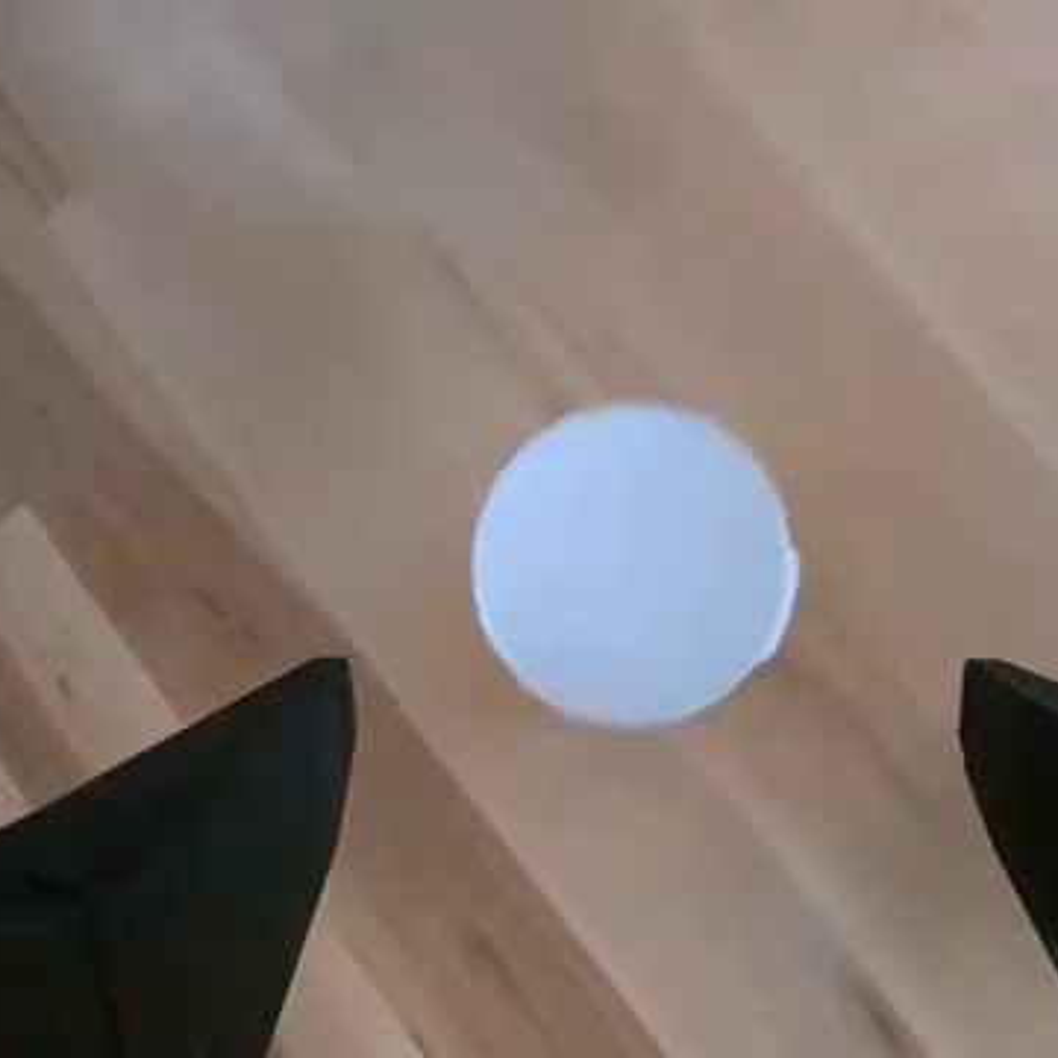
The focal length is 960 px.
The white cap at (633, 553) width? Looks like 4.4 centimetres.
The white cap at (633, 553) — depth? The white cap at (633, 553) sits about 13.1 centimetres away.
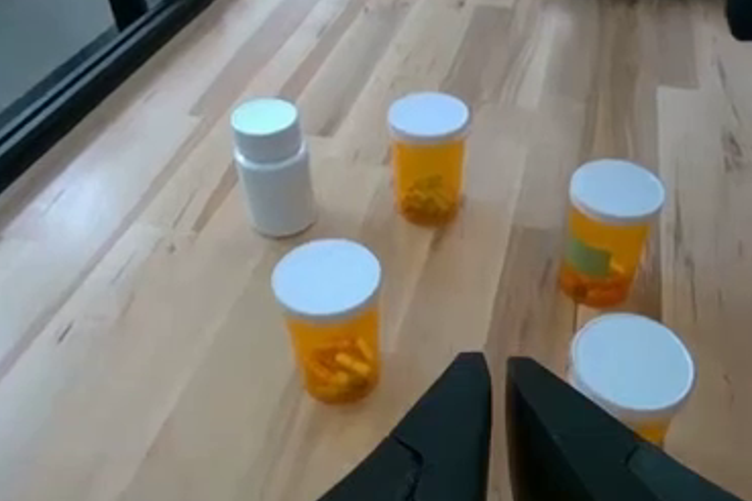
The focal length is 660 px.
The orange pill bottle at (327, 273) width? Looks like 3.8 centimetres.
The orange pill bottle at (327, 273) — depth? The orange pill bottle at (327, 273) sits about 27.3 centimetres away.
